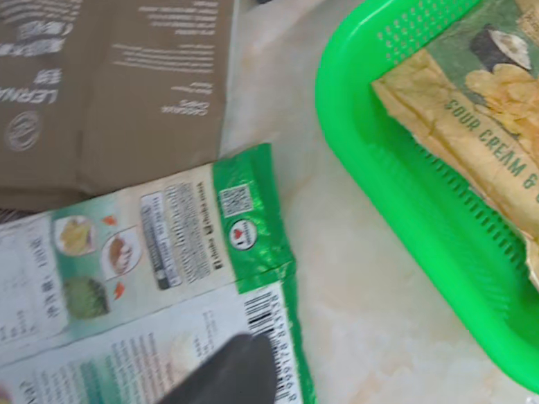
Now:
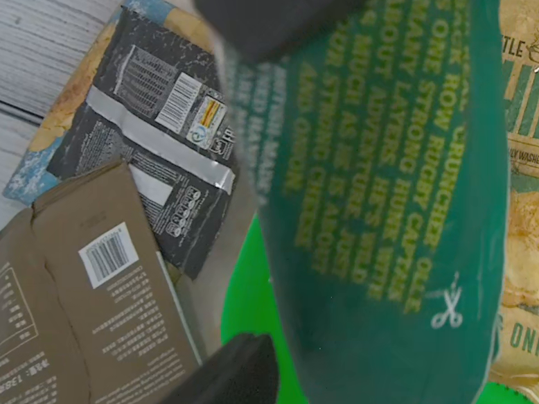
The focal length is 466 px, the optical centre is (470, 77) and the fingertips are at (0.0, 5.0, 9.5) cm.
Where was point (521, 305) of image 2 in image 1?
out of view
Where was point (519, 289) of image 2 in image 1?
out of view
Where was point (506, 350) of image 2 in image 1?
[530, 202]
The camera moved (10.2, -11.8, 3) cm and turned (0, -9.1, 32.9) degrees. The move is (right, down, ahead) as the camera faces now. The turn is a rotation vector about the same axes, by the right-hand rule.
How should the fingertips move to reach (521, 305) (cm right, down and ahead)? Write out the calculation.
Match in image 1: out of view, so can't triangulate
Estimated depth ≈ 28.1 cm
Right of the camera ≈ 3.0 cm
Down from the camera ≈ 12.9 cm
From the fingertips = (right, down, depth) − fingertips = (3.0, 12.9, 28.1) − (0.0, 5.0, 9.5) = (3.0, 7.9, 18.6) cm
Would closing now pinch that exact spot? no
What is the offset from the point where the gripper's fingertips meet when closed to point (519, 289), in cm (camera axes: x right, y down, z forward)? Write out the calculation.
Match in image 1: out of view, so can't triangulate
Estimated depth ≈ 28.6 cm
Right of the camera ≈ 3.0 cm
Down from the camera ≈ 12.1 cm
From the fingertips = (right, down, depth) − fingertips = (3.0, 12.1, 28.6) − (0.0, 5.0, 9.5) = (3.0, 7.1, 19.1) cm
Would closing now pinch that exact spot? no
